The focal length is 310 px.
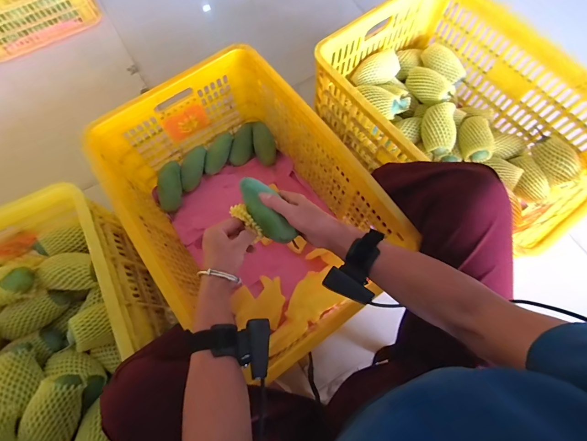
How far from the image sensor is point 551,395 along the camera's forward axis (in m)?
0.203

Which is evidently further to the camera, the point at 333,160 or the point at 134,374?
the point at 333,160

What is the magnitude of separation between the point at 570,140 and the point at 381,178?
0.483m

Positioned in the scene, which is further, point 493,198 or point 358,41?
point 358,41

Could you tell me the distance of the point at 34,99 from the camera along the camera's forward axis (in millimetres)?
1174

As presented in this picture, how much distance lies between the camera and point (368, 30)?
74.0 centimetres

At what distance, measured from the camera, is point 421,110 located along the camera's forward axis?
814mm

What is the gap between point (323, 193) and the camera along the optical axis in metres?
0.795

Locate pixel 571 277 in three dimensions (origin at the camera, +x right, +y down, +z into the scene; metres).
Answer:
(0.721, 0.149, 0.799)

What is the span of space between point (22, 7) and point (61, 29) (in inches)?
4.23

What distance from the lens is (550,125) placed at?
72.9cm

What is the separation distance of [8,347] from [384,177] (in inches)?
32.03

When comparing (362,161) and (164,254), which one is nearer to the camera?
(164,254)

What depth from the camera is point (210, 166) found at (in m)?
0.879

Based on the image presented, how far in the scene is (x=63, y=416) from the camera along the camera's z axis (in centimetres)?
50.0

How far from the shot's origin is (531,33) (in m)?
0.663

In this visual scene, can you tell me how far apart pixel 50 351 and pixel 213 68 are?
2.231ft

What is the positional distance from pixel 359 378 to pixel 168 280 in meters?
0.353

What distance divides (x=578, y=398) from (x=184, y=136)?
2.668ft

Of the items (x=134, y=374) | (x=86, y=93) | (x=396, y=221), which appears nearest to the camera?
(x=134, y=374)

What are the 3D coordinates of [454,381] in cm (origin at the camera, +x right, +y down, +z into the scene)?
(12.8, 12.9, 24.6)

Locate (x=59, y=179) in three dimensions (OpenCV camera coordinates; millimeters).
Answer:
(-983, -174, 1296)

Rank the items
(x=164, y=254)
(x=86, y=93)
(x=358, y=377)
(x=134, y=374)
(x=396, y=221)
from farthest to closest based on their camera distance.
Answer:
(x=86, y=93)
(x=164, y=254)
(x=396, y=221)
(x=358, y=377)
(x=134, y=374)
